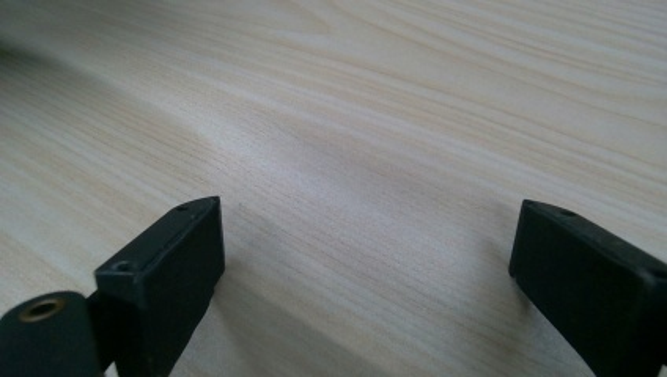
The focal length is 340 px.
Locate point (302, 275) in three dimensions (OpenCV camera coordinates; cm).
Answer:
(-0.9, 2.6, 10.1)

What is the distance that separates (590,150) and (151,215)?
15.3cm

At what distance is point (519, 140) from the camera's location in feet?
0.407

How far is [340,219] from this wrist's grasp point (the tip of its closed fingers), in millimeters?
8

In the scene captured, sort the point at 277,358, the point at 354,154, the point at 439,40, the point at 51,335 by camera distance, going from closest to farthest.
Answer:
the point at 51,335, the point at 277,358, the point at 354,154, the point at 439,40

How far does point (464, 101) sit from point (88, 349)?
0.133m

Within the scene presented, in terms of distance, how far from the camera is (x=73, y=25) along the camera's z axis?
153 millimetres

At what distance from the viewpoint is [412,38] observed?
0.149 m

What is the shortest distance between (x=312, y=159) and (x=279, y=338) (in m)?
0.058

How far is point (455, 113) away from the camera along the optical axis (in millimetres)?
130

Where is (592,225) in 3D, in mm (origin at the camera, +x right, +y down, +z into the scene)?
(53, 8, 69)

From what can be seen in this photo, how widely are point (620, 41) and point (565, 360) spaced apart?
0.140 meters

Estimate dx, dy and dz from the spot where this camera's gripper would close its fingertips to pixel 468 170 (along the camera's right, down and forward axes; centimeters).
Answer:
(3.8, -1.3, 0.5)

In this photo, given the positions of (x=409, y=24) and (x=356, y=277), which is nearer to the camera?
(x=356, y=277)

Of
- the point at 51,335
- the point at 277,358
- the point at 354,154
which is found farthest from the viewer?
the point at 354,154

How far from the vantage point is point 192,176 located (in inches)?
4.58

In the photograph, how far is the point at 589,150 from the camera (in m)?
0.122

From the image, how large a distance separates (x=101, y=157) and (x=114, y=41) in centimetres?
6.2

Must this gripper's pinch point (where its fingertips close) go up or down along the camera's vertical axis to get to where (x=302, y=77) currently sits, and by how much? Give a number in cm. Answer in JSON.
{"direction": "up", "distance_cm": 5.1}

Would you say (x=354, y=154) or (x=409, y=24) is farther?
(x=409, y=24)

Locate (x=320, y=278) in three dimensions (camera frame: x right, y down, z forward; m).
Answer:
(-0.004, 0.027, 0.101)

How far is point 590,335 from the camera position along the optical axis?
2.46 inches

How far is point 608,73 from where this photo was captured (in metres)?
0.140

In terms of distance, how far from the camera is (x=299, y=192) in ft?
0.373

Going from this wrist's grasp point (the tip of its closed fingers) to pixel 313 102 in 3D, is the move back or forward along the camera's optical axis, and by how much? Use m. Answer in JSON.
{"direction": "forward", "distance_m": 0.020}

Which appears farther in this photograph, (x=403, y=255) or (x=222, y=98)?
(x=222, y=98)

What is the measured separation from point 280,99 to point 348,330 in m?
0.087
